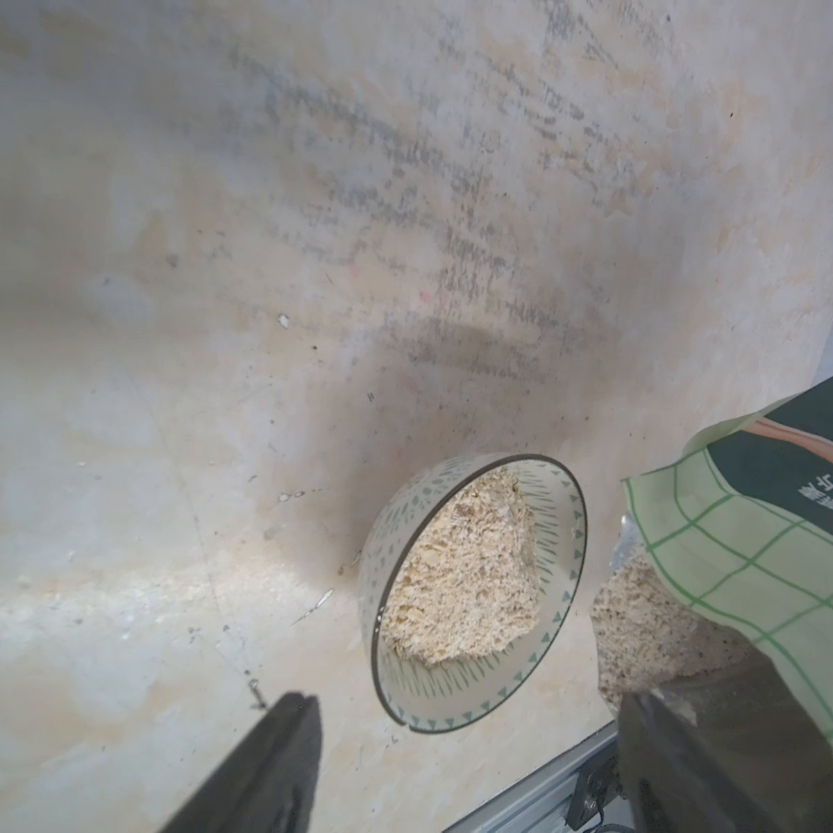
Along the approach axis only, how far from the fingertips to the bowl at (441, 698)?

73 millimeters

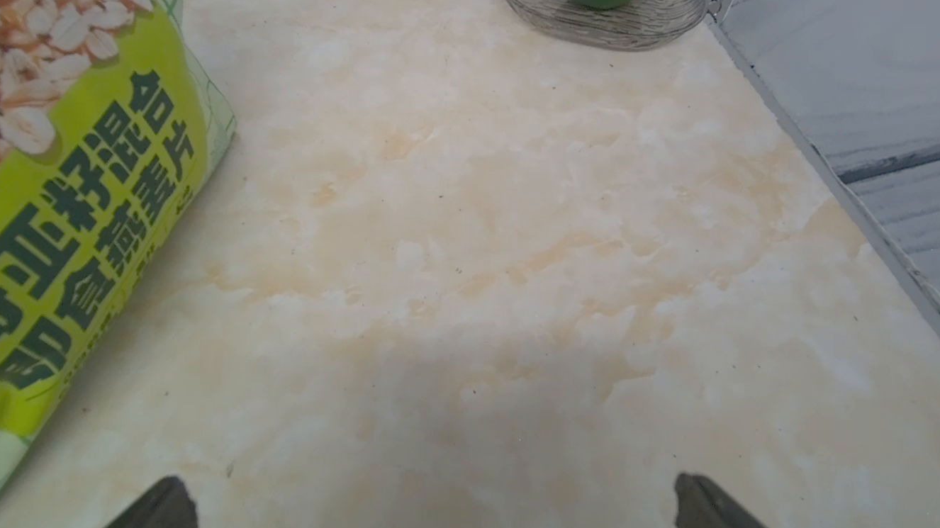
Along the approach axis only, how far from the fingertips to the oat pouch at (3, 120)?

62 millimeters

